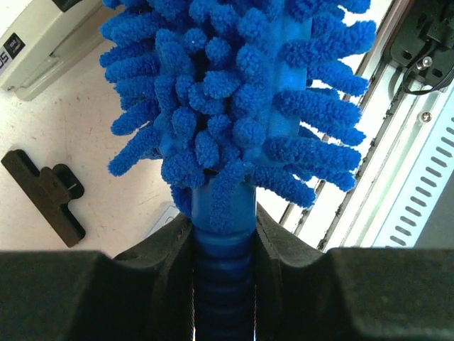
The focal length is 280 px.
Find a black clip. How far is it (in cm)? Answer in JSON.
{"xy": [51, 188], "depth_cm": 24.0}
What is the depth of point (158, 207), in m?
0.26
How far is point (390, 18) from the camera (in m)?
0.27
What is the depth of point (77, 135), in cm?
25.6
